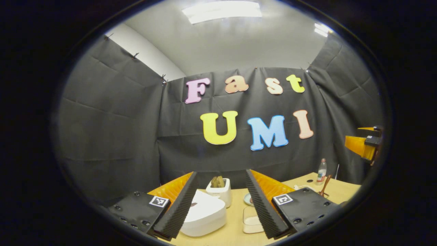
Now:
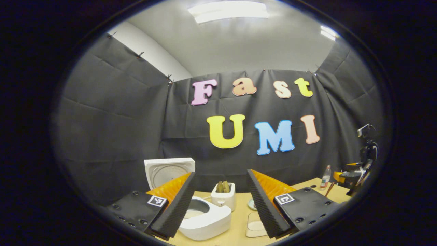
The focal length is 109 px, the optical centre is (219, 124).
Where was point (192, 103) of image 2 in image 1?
[186, 101]
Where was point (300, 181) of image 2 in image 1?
[296, 176]
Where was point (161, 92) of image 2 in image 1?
[156, 91]
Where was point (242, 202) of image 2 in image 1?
[238, 198]
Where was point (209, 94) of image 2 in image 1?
[202, 92]
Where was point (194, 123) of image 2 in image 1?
[188, 120]
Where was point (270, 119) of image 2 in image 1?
[263, 115]
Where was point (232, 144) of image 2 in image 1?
[226, 140]
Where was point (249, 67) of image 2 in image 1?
[242, 66]
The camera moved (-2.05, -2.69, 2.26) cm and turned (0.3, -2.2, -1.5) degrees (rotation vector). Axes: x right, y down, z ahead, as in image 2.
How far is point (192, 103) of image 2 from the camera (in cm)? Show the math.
Same point in image 1: (186, 101)
Lens distortion: too large to triangulate
Depth by eye ≈ 114.9 cm
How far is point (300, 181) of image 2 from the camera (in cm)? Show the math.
Same point in image 1: (296, 176)
Lens distortion: too large to triangulate
Depth by eye ≈ 59.4 cm
